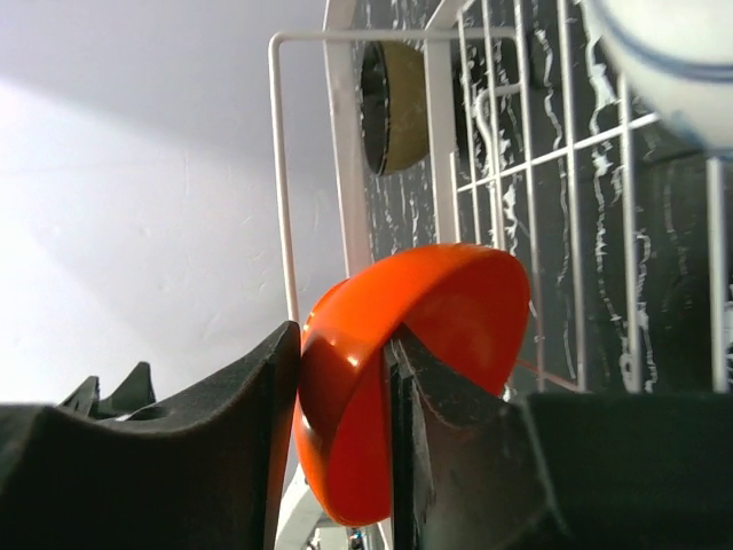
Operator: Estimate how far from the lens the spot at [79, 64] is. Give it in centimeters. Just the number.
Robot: 81.6
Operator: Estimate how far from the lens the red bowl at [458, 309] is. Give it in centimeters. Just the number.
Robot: 19.0
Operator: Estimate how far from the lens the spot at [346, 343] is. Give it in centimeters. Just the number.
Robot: 12.4
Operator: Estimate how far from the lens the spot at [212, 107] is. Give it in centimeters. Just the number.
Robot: 85.9
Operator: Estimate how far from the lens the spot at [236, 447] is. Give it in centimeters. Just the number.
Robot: 6.9
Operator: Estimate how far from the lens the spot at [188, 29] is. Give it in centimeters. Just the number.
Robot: 83.8
